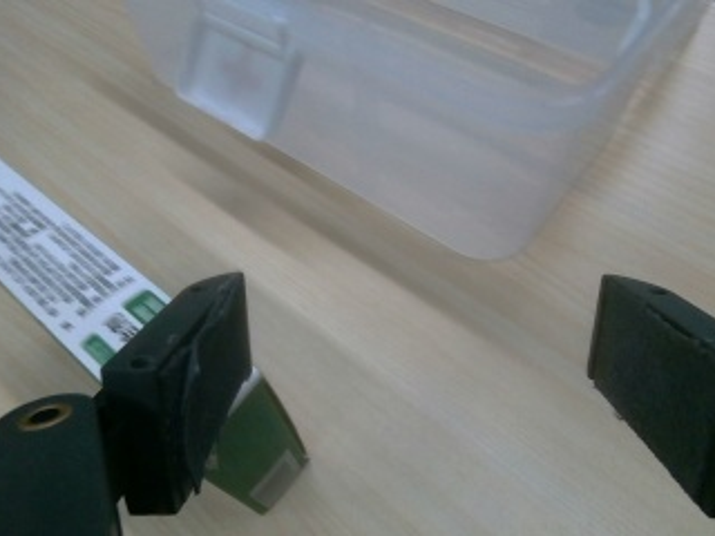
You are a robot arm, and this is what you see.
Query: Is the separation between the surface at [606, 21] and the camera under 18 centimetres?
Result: no
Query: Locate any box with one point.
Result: [439, 112]
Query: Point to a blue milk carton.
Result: I can't tell, because I don't see any blue milk carton.
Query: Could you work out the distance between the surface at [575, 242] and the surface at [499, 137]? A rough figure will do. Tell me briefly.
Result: Around 10 centimetres, point to point.
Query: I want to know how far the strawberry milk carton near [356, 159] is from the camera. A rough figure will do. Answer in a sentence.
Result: I can't spot any strawberry milk carton.
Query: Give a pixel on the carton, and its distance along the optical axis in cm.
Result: [45, 262], 14 centimetres
